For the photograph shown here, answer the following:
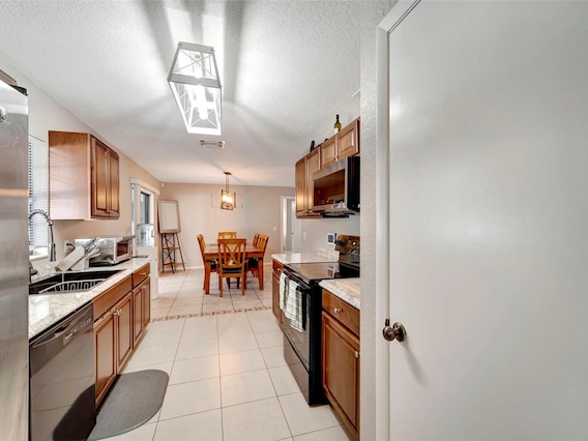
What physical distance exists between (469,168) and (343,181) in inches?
57.3

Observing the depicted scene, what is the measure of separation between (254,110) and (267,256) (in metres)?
5.41

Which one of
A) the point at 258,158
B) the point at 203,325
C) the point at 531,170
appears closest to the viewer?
the point at 531,170

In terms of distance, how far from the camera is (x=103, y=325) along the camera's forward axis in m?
1.70

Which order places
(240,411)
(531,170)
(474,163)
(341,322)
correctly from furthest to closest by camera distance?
(240,411) → (341,322) → (474,163) → (531,170)

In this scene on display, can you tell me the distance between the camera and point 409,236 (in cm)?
87

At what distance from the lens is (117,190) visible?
2958 mm

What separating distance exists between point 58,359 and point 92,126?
2738 mm

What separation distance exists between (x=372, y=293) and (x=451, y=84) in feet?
2.62

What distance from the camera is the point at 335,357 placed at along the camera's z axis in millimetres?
1526

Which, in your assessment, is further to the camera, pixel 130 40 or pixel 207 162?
pixel 207 162

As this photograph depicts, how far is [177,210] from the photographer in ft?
21.9

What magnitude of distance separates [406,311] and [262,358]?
193 cm

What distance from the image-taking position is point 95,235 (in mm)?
3089

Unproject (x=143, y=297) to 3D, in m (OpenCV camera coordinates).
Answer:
(-1.58, 0.81, 2.71)

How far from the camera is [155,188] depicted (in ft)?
19.3

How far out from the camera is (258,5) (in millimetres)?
1304

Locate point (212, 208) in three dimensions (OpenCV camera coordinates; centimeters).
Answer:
(-221, -33, 699)

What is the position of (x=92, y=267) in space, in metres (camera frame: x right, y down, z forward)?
(-1.89, 0.44, 2.42)

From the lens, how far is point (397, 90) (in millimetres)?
929

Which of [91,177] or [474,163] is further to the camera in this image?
[91,177]

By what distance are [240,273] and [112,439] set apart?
9.83 ft
